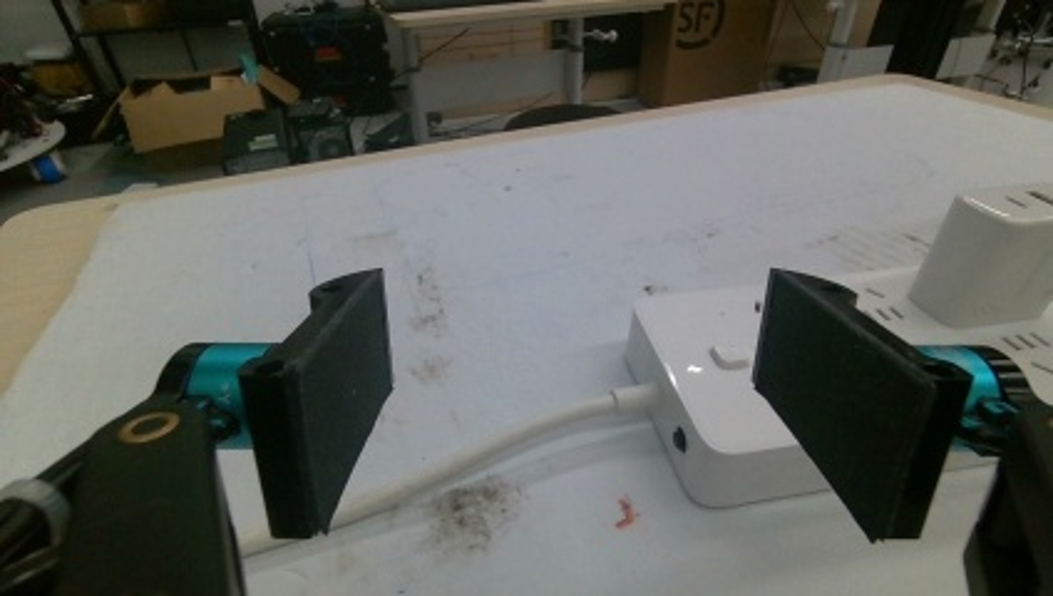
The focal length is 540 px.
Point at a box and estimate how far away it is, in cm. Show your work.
Location: (704, 48)
Edges: (641, 53), (763, 53)
Size in the image = 763 - 641 = 122 px
True size ≈ 57.4 cm
Distance from the camera = focal length * true size / size in the image = 540 * 57.4 / 122 = 254.1 cm
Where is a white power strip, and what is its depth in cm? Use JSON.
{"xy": [741, 460], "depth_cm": 17.3}
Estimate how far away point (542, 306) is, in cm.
28.5
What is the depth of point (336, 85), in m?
2.564
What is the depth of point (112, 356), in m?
0.261
